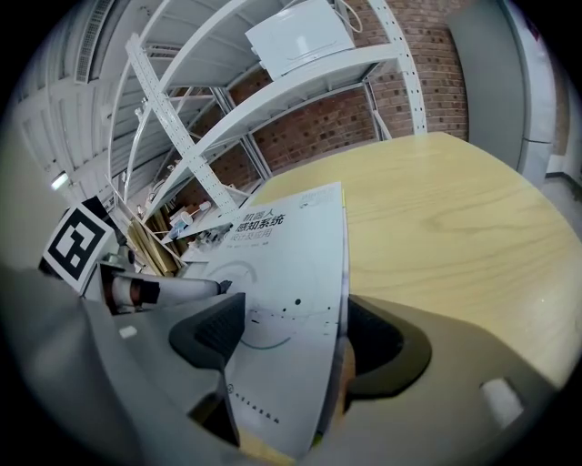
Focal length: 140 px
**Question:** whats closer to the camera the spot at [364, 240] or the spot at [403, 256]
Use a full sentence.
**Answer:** Of the spot at [403, 256] and the spot at [364, 240], the one nearer the lens is the spot at [403, 256].

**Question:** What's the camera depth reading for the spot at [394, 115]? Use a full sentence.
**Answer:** Relative to the camera, the spot at [394, 115] sits at a depth of 0.679 metres.

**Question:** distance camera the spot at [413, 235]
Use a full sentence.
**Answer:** From the lens, the spot at [413, 235] is about 0.113 metres away.

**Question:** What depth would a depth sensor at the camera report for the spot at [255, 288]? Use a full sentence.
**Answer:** The depth of the spot at [255, 288] is 0.131 metres.

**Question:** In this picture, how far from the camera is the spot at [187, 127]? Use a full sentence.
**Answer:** From the lens, the spot at [187, 127] is about 0.932 metres away.

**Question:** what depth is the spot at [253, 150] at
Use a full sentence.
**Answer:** Along the camera's viewing axis, the spot at [253, 150] is 1.029 metres out.

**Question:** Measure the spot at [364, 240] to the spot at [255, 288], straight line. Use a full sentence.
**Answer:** From the spot at [364, 240] to the spot at [255, 288] it is 0.124 metres.

